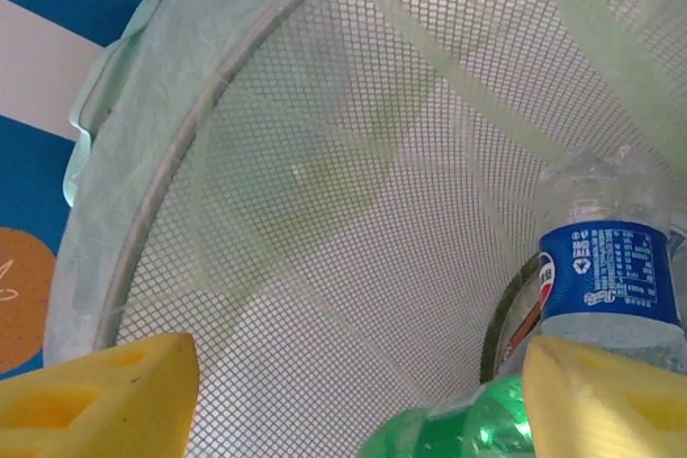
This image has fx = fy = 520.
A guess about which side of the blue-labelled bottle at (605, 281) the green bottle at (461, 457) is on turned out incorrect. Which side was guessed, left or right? right
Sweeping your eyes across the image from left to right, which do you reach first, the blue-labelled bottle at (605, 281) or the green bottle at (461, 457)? the green bottle
